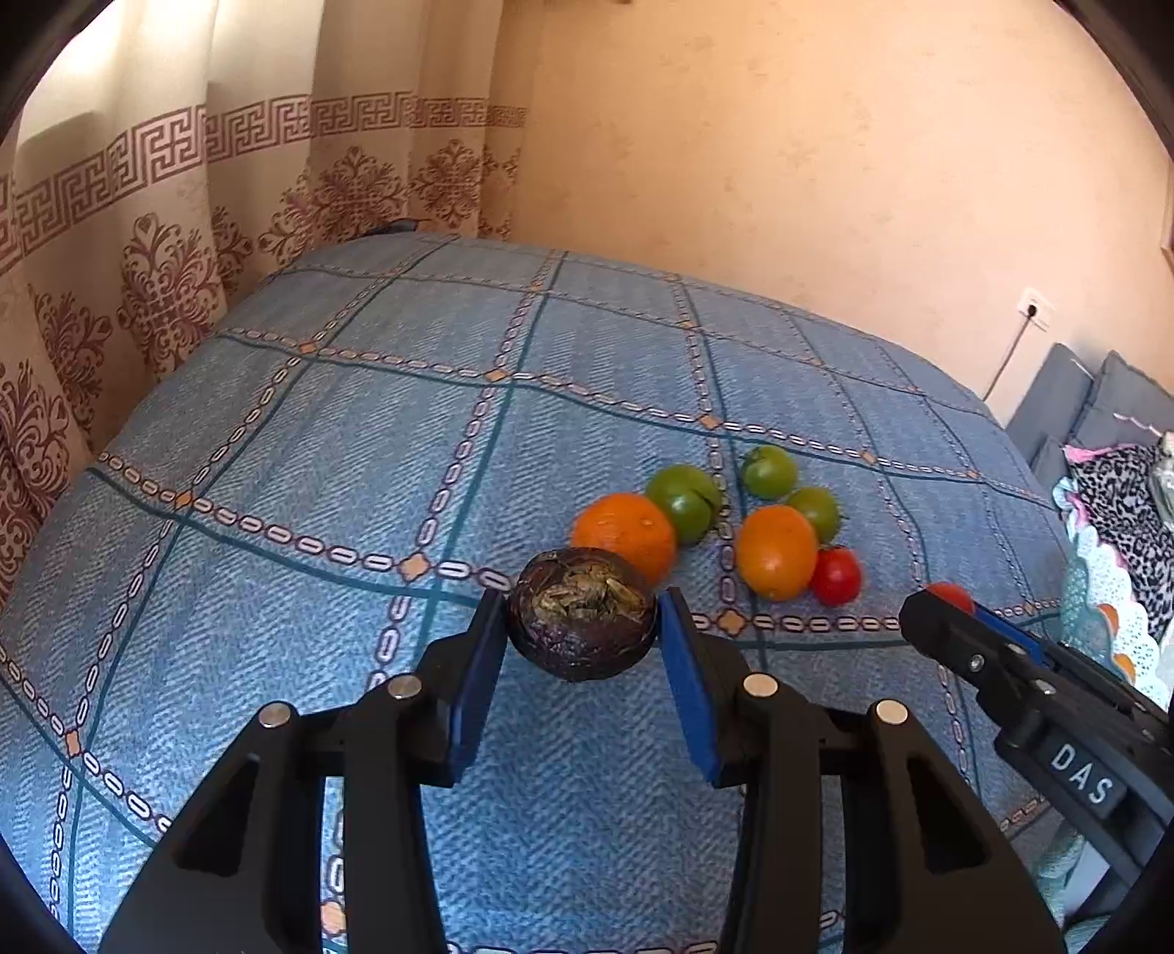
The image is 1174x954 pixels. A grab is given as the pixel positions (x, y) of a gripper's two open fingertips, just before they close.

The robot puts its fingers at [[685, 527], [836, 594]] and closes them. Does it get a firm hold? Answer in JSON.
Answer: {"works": false, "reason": "blocked"}

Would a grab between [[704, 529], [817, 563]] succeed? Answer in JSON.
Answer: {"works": false, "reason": "blocked"}

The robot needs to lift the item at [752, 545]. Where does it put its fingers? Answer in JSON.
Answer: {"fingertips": [[715, 518], [815, 610]]}

